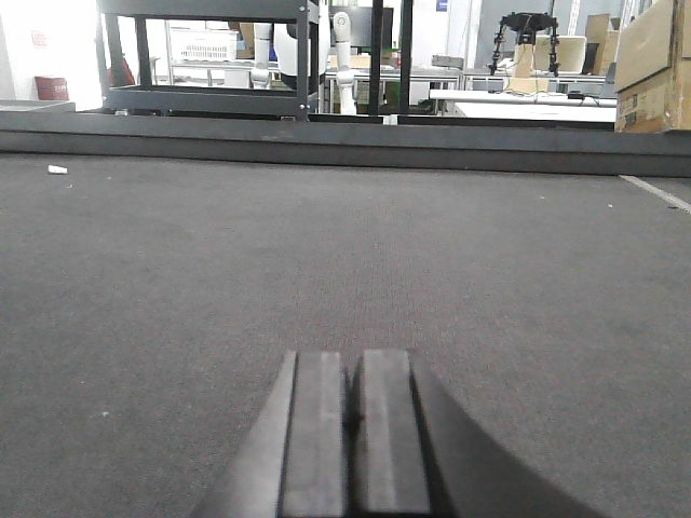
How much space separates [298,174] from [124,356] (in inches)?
24.10

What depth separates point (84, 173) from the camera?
943 mm

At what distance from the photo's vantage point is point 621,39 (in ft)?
3.725

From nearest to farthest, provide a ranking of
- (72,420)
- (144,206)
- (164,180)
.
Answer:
(72,420) → (144,206) → (164,180)

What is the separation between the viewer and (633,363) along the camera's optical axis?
408mm

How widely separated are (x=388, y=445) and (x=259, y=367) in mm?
318

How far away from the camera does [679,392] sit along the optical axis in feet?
1.225

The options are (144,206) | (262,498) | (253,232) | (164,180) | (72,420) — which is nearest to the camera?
(262,498)

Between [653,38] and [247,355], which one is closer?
[247,355]

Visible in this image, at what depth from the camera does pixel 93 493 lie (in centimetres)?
28.0

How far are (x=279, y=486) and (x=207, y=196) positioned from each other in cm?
77.7

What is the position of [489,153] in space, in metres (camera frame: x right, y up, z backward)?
(0.267, 0.161, -0.987)

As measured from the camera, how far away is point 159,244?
2.043ft

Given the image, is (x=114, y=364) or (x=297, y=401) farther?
(x=114, y=364)

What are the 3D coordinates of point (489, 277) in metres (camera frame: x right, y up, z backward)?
(0.149, -0.038, -0.550)

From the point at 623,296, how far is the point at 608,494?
0.903 feet

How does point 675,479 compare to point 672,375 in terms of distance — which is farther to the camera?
point 672,375

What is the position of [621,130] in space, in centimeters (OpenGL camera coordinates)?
(57.5, 23.2, -112.0)

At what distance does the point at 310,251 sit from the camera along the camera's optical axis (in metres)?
0.611

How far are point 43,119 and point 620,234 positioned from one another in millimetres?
1007

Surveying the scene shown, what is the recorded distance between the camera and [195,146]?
1.026 meters

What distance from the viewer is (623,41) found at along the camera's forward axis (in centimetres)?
112.8

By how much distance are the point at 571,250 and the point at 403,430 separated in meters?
0.596
